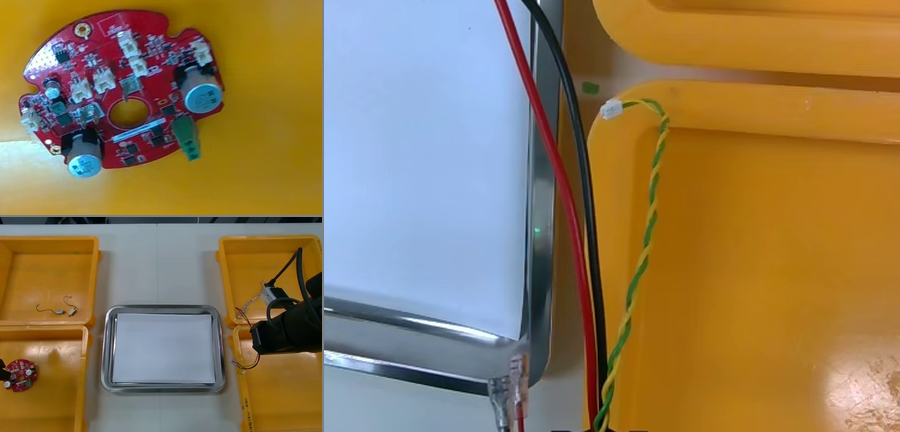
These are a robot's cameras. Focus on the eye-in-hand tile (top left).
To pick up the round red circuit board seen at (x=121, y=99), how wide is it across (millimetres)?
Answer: 93
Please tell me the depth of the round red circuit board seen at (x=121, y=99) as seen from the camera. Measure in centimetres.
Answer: 16.4
